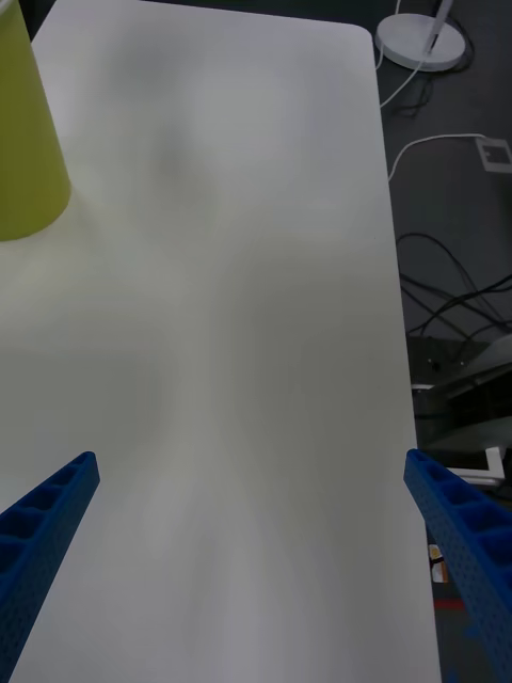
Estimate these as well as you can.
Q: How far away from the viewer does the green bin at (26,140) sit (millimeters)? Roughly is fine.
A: Around 425mm.
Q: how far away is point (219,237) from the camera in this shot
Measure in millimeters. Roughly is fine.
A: Around 525mm.
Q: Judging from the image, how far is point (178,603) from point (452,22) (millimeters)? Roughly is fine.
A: Around 3125mm.
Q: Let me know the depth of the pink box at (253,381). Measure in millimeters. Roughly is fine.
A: This image doesn't seem to have a pink box in it.
